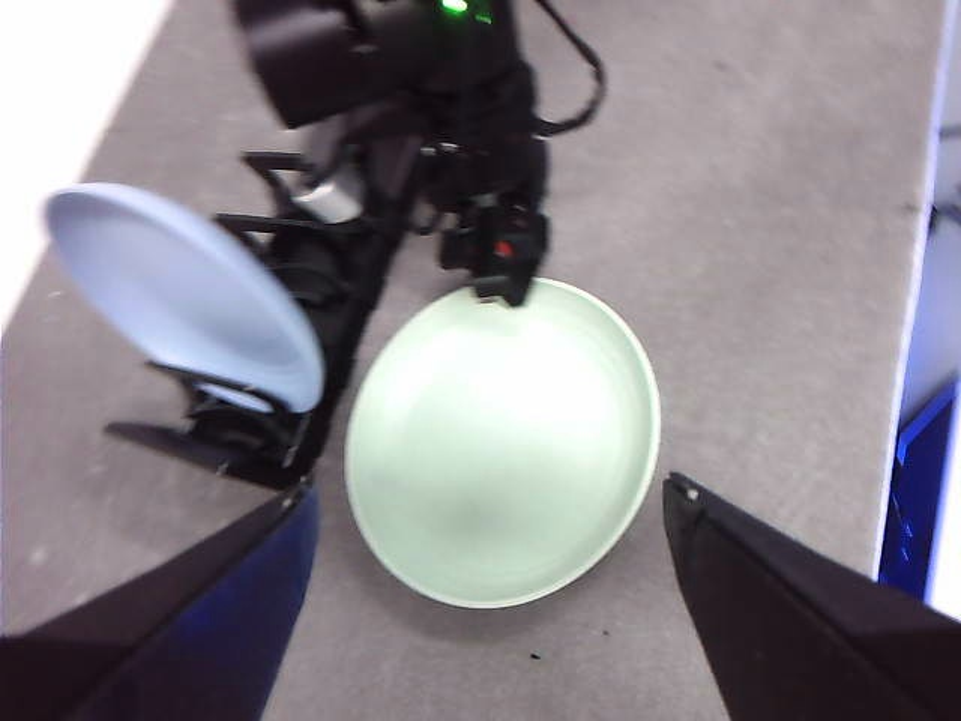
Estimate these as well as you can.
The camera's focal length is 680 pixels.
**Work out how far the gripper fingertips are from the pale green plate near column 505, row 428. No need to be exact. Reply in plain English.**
From the end effector fingertips to the pale green plate near column 505, row 428 it is 29 centimetres.

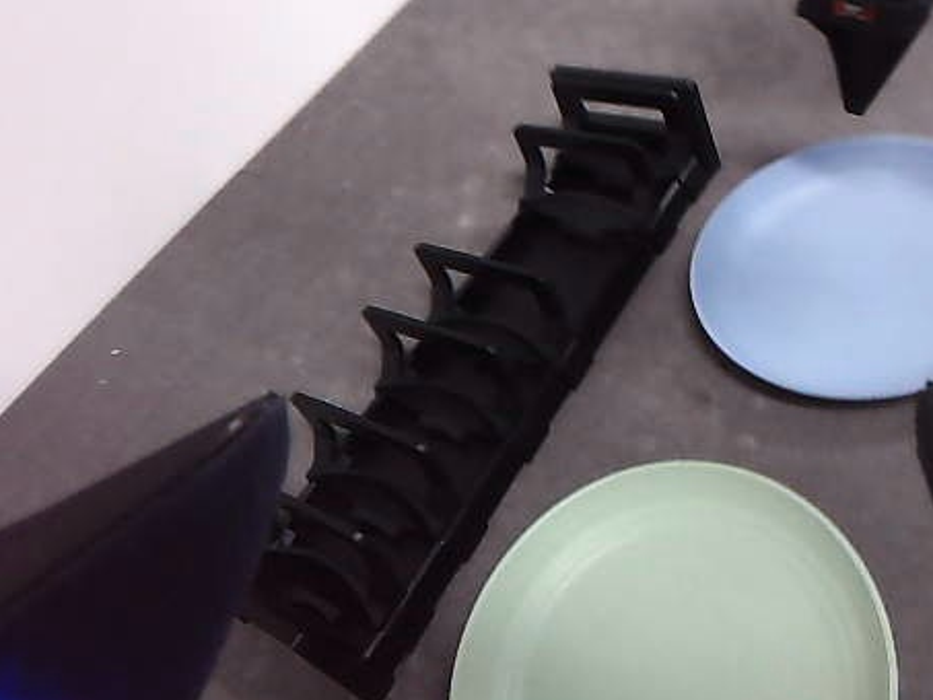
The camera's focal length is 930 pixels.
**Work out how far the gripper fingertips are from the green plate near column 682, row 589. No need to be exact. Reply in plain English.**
From the end effector fingertips to the green plate near column 682, row 589 it is 36 centimetres.

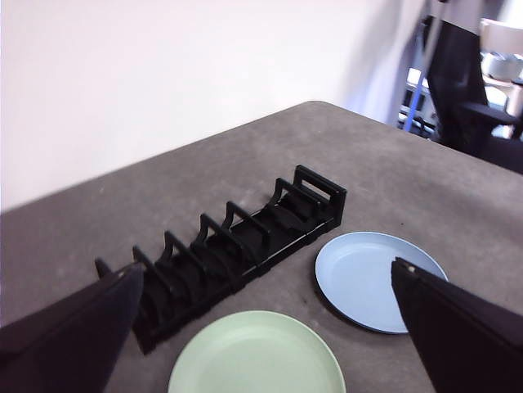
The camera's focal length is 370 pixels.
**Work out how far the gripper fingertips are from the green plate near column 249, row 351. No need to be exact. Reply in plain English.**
From the end effector fingertips to the green plate near column 249, row 351 it is 39 centimetres.

